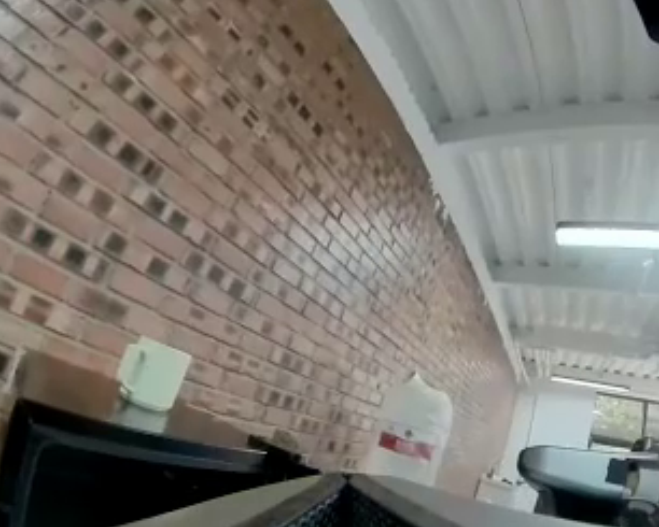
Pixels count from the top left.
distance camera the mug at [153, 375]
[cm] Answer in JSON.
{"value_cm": 42.4}
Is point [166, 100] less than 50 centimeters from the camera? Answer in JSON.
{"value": false}
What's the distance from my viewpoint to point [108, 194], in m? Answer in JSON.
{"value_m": 0.600}
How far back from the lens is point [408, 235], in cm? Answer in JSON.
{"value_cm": 154.4}
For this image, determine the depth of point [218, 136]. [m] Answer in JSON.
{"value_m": 0.797}
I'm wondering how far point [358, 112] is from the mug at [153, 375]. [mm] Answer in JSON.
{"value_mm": 1162}
